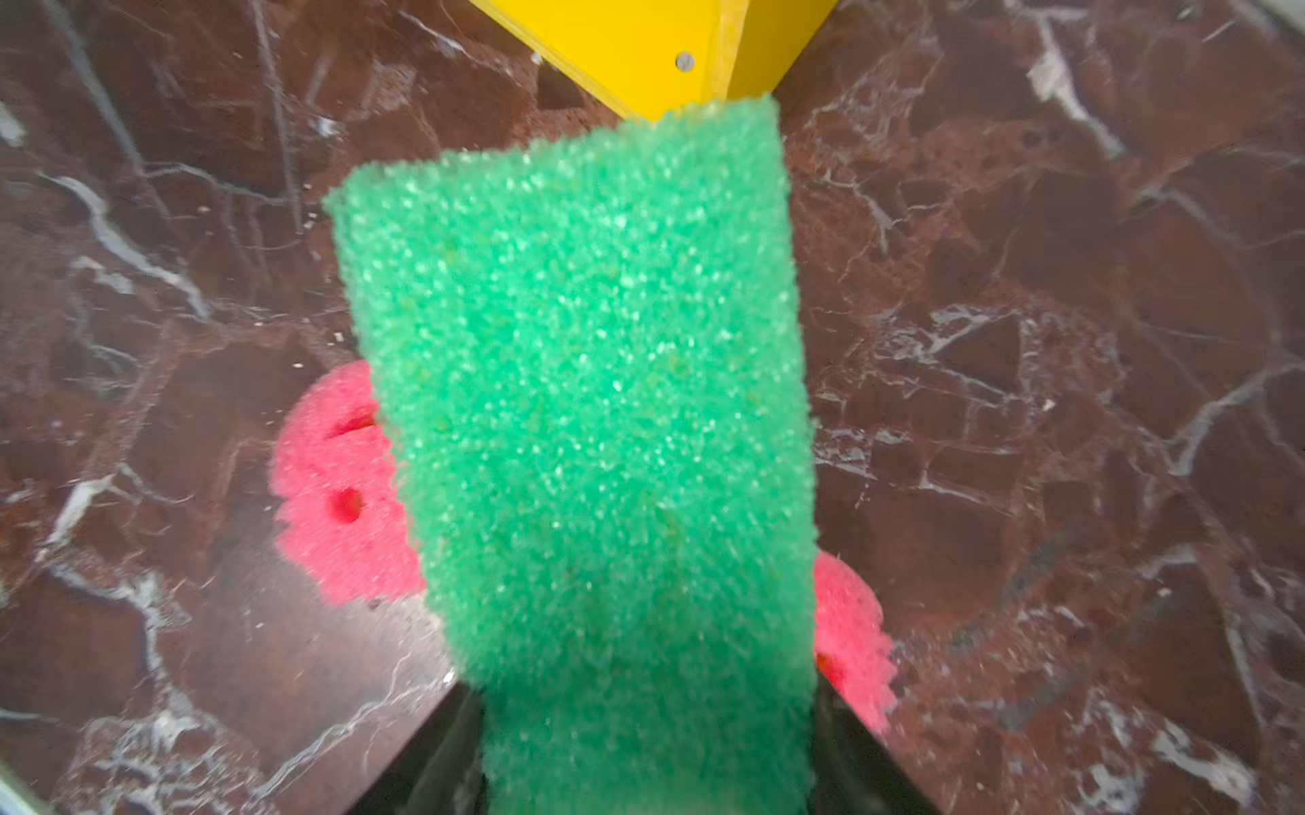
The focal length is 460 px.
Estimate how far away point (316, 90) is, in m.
0.254
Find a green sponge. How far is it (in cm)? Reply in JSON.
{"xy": [573, 293], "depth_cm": 6.6}
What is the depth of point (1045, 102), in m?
0.247
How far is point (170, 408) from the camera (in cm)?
24.4
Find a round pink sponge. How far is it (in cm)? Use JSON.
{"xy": [332, 462], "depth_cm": 20.3}
